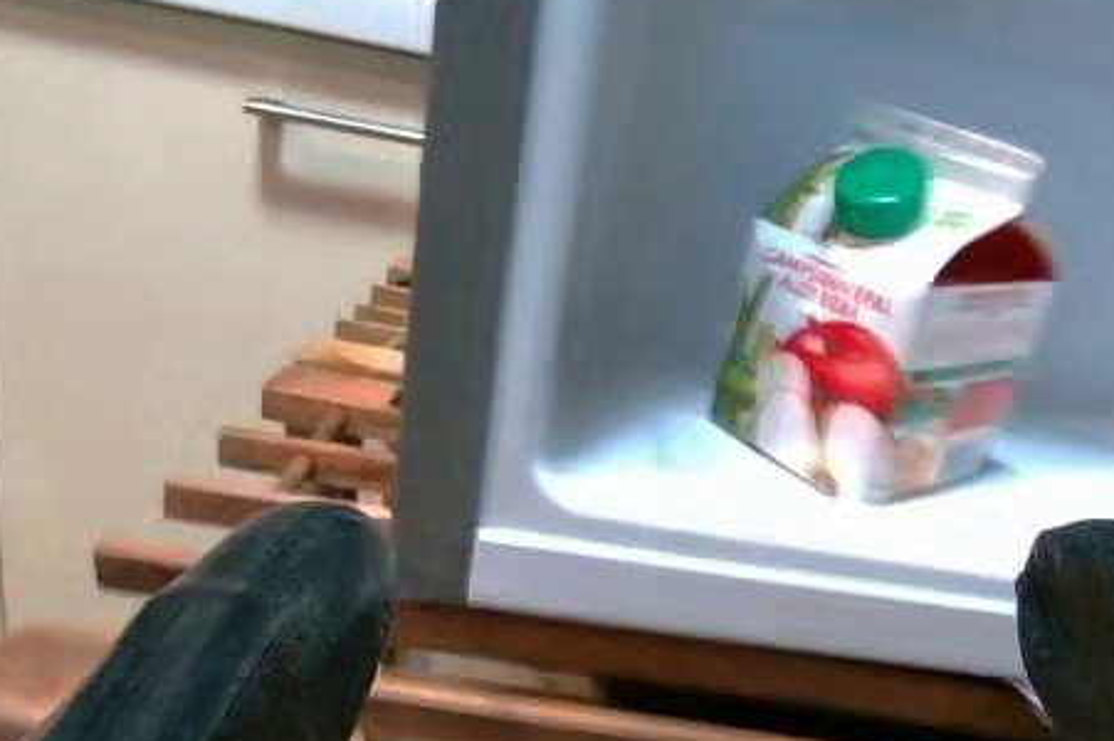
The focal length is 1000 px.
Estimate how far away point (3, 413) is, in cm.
73.1
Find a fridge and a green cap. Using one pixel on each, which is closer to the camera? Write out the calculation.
Fridge: pixel (653, 48), depth ≈ 36.1 cm
Green cap: pixel (883, 184), depth ≈ 28.5 cm
Compare the depths: 28.5 < 36.1
Closer: green cap
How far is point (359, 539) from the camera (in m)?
0.093
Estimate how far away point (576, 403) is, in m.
0.336
